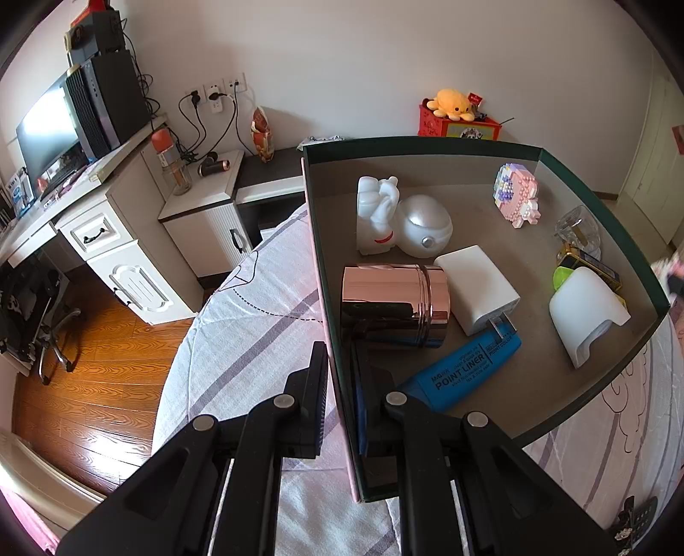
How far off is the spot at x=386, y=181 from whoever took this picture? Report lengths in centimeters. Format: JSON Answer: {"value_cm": 16.0}
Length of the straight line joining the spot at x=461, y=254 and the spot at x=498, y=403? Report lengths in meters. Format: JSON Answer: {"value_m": 0.097}
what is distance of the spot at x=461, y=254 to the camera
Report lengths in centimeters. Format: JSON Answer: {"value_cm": 15.7}
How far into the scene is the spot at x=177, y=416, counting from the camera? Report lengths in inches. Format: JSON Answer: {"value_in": 5.0}
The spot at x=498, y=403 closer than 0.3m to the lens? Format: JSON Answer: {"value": true}
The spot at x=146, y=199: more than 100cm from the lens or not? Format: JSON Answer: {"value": false}
